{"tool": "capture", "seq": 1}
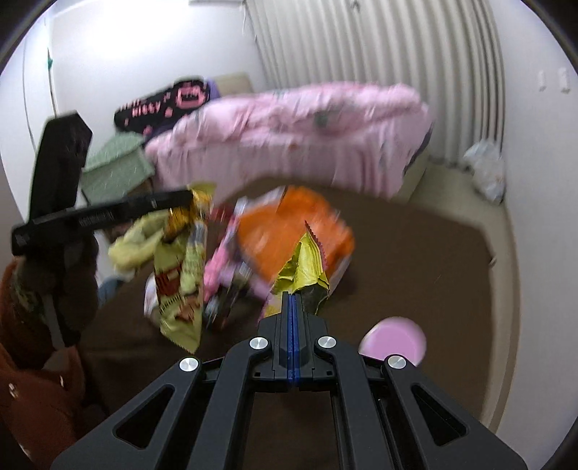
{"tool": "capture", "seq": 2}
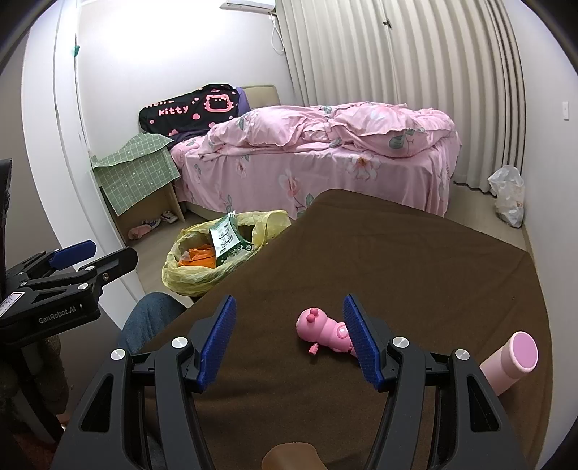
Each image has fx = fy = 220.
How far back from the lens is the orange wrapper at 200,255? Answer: 498mm
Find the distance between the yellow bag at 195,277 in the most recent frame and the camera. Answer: 355mm
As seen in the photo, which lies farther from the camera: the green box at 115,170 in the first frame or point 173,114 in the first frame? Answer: point 173,114 in the first frame
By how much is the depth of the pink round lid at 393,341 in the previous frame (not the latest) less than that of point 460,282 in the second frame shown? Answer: 117mm
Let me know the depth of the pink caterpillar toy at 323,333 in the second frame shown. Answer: 214mm
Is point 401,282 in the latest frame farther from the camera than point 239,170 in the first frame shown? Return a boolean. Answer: false
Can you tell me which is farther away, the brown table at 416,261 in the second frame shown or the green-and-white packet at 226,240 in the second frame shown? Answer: the green-and-white packet
